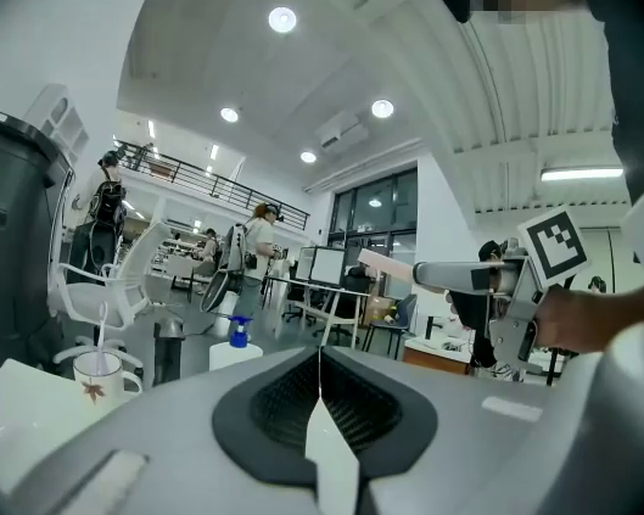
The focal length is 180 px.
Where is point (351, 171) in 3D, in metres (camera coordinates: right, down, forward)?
(0.950, -2.793, 5.617)

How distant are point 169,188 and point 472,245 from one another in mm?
7220

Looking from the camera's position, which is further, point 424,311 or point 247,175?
point 247,175

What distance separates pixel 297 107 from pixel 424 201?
4080 mm

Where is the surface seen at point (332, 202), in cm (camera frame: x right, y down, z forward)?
(40.8, -202.3, 663.8)

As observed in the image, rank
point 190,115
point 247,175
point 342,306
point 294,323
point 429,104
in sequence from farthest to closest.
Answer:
point 247,175, point 190,115, point 294,323, point 342,306, point 429,104

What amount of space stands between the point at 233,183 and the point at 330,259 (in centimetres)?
492.5

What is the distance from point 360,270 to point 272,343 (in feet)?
5.443

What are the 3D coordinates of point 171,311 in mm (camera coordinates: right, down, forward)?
(-1991, 705, 1961)

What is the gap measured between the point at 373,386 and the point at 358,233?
18.857 ft

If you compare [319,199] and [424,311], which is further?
[319,199]

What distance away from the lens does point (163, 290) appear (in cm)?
276.0

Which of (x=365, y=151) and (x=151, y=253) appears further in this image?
(x=365, y=151)

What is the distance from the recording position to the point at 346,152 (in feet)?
18.412

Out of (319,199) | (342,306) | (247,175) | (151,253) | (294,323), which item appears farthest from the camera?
(319,199)

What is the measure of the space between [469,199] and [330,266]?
2407 millimetres

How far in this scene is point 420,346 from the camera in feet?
3.202

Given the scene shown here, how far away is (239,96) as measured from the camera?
3.750 metres

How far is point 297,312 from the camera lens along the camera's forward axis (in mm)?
3429

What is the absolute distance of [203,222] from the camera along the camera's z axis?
5.064 meters

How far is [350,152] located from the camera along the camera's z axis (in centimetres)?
559.1

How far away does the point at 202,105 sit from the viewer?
376.2 centimetres

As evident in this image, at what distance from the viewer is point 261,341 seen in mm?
1874
